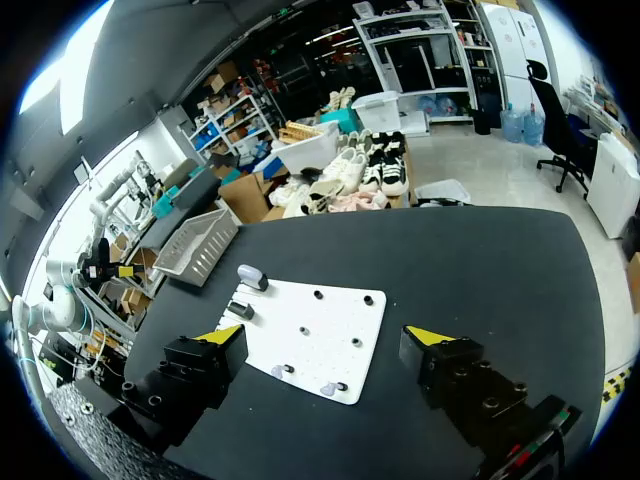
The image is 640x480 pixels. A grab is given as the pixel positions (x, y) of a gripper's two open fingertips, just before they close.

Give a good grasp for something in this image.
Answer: [[268, 375], [304, 373]]

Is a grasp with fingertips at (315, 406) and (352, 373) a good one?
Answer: Yes

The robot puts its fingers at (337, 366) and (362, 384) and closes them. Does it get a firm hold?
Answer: No

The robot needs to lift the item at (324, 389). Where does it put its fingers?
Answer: [[331, 404], [338, 375]]

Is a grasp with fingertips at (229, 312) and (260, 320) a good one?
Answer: Yes

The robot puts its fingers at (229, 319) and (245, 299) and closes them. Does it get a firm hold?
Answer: Yes

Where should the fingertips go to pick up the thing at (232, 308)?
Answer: [[229, 315], [261, 317]]

